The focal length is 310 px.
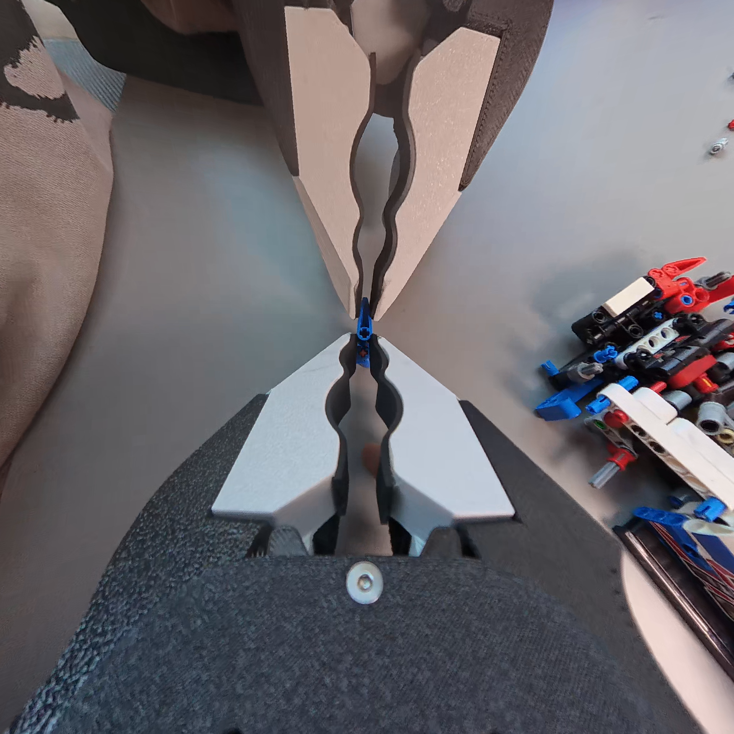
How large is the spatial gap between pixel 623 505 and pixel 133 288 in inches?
11.13

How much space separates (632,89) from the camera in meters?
0.21

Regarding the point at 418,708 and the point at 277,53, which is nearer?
the point at 418,708

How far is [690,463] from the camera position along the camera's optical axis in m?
0.12

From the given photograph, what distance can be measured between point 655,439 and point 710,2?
0.34 meters

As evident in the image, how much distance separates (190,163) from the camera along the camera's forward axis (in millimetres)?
194

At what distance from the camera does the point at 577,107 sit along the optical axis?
0.20 metres

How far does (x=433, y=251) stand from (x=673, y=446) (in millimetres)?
141

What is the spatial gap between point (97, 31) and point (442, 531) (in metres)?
0.34

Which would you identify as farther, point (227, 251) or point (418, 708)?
point (227, 251)

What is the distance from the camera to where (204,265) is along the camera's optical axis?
179mm

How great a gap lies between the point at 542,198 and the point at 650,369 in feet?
0.39

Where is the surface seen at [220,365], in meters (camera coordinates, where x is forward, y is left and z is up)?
(0.166, 0.079, 0.001)

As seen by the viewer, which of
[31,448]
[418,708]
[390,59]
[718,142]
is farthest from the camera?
[718,142]

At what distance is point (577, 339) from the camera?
16.9 cm

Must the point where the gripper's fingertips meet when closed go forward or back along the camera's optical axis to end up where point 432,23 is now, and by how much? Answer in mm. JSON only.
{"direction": "back", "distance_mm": 52}

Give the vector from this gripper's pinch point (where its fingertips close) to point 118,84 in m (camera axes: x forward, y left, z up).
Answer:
(0.056, 0.168, 0.177)

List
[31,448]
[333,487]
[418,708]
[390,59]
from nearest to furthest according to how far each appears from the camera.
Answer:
[418,708], [333,487], [390,59], [31,448]

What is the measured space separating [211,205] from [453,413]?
0.628 feet

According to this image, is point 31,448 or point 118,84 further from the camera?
point 118,84

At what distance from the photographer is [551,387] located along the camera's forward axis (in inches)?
6.42

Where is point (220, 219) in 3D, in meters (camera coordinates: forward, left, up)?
(0.186, 0.089, 0.089)

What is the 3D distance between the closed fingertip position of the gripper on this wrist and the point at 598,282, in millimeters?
139

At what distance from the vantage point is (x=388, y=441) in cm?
8.0

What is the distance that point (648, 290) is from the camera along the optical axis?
146mm

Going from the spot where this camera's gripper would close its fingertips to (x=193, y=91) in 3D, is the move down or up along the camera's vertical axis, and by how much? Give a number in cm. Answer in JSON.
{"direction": "up", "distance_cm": 17.1}

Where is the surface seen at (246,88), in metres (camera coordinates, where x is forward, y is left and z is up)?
(0.199, 0.078, 0.179)
